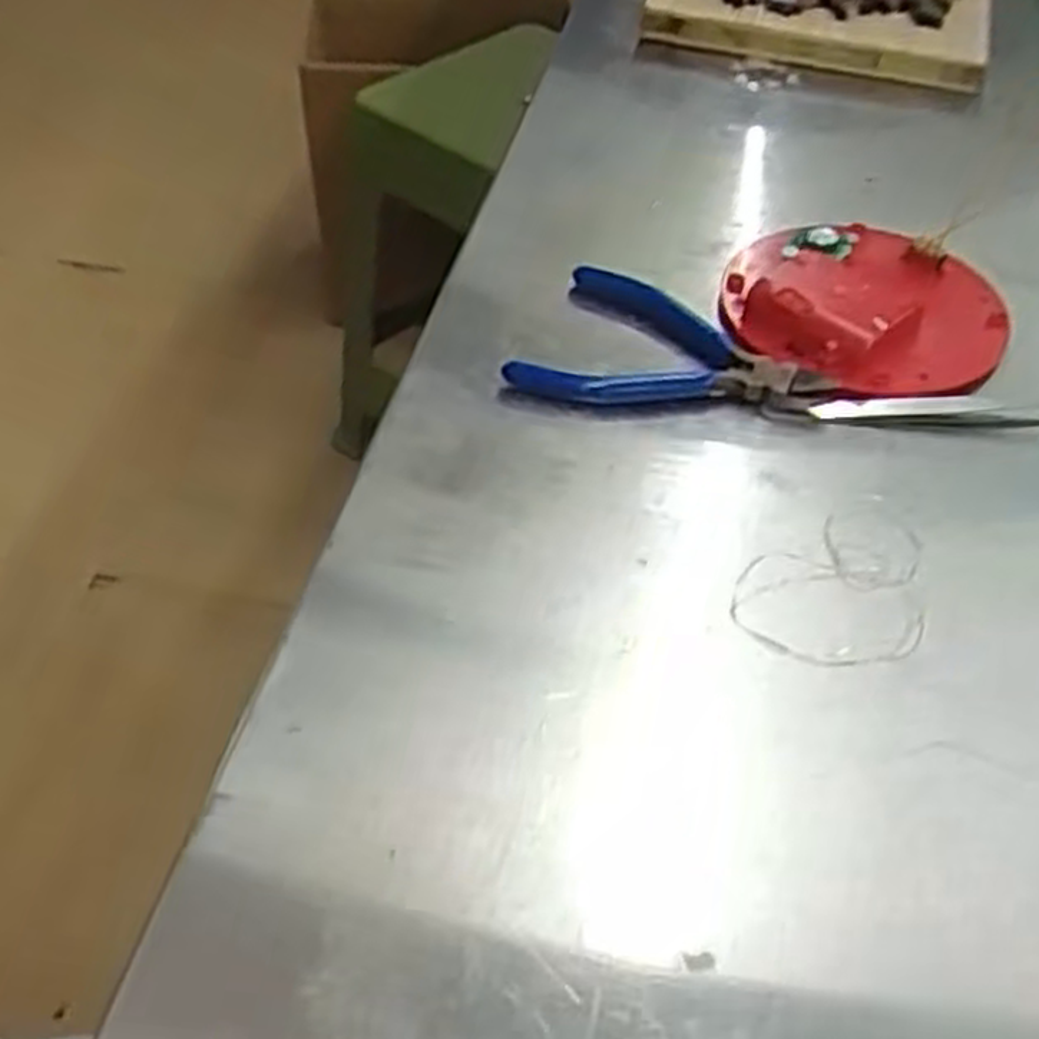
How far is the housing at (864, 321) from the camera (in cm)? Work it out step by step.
Opposite edges: (736, 253), (997, 368)
Physical size ≈ 12.3 cm
Apparent size = sqrt((997 - 736)^2 + (368 - 253)^2) = 285 px
Focal length ≈ 1130 px
Distance from the camera = focal length * physical size / apparent size = 1130 * 12.3 / 285 = 48.8 cm
